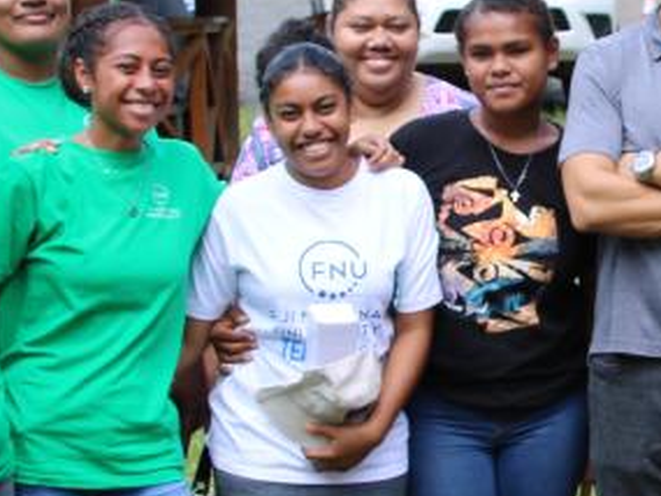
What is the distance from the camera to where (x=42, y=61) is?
16.2 ft

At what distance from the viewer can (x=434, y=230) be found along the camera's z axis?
4938 millimetres

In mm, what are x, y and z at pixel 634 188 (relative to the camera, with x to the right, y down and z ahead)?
(638, -127, 4684)

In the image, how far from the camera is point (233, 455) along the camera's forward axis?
4852 millimetres

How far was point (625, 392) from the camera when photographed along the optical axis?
4.78 meters

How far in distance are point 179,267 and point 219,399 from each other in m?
0.34

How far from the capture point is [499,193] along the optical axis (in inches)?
198

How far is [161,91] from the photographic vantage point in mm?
4713

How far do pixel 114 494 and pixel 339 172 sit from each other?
84cm

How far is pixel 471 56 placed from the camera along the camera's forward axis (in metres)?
4.99

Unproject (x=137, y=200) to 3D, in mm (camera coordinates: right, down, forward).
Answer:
(-392, -96, 4716)

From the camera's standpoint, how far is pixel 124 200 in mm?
4696

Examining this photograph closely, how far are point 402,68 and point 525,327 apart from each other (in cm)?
70

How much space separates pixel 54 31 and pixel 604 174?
1.21 m

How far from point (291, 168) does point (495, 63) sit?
51 cm

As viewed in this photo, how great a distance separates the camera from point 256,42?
24.1m

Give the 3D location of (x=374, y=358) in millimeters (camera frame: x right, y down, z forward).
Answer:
(94, 234, 4777)
